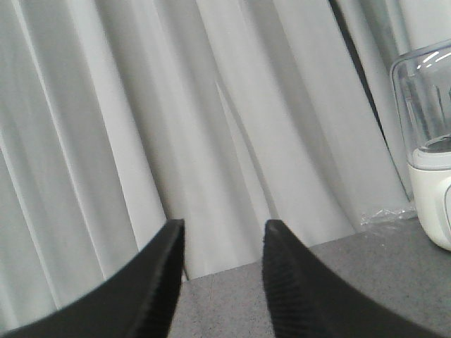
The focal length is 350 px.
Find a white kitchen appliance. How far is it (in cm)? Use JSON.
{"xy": [421, 70], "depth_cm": 70.6}
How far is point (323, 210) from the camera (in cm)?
82.2
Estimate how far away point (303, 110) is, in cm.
81.0
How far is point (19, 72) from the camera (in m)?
0.778
